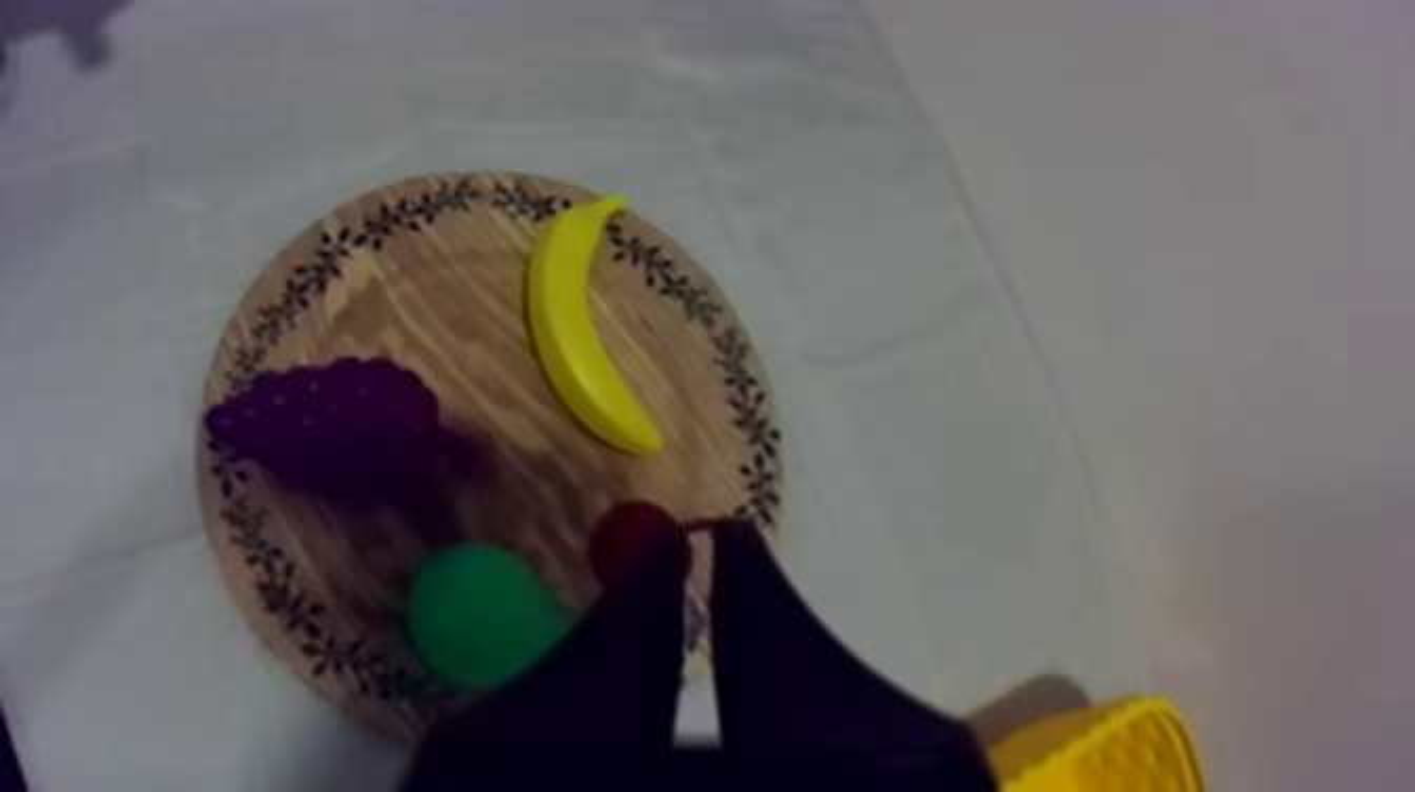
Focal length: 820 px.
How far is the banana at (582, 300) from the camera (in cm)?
44.0
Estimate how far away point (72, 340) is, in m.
0.320
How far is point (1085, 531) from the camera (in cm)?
54.8
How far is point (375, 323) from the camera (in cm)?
39.5
